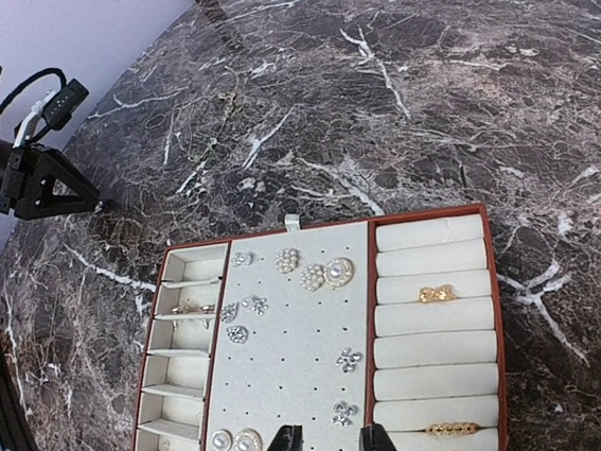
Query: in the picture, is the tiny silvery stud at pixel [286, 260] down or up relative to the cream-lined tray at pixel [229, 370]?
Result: up
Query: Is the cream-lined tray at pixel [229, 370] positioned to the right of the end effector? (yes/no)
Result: no
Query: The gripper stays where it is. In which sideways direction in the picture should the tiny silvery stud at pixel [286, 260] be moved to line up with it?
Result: right
